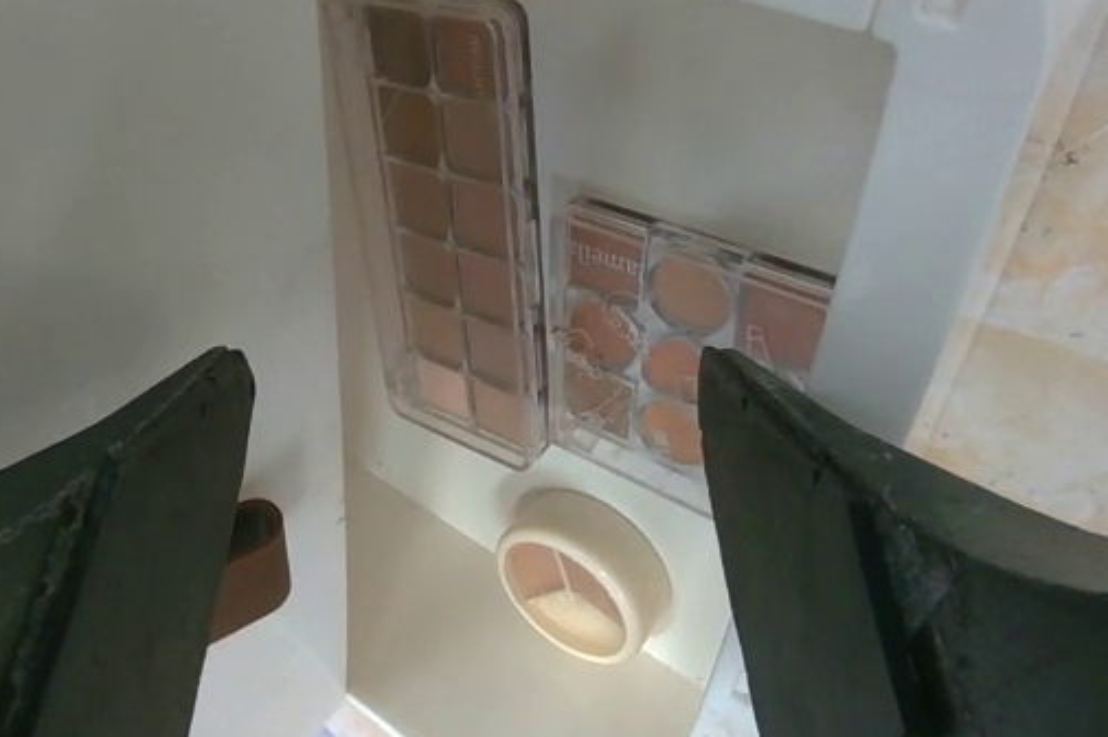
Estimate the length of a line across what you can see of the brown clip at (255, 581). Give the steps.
True size ≈ 2.2 cm
Opposite edges: (247, 624), (272, 506)
Size in the image = √((272 − 247)² + (624 − 506)²) = 121 px
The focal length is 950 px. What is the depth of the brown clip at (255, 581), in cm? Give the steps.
Depth = focal length × true size / size in the image = 950 × 2.2 / 121 = 17.3 cm
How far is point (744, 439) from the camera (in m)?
0.125
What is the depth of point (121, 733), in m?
0.096
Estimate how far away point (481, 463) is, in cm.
29.8
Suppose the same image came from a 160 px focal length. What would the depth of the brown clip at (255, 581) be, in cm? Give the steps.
Depth = focal length × true size / size in the image = 160 × 2.2 / 121 = 2.9 cm
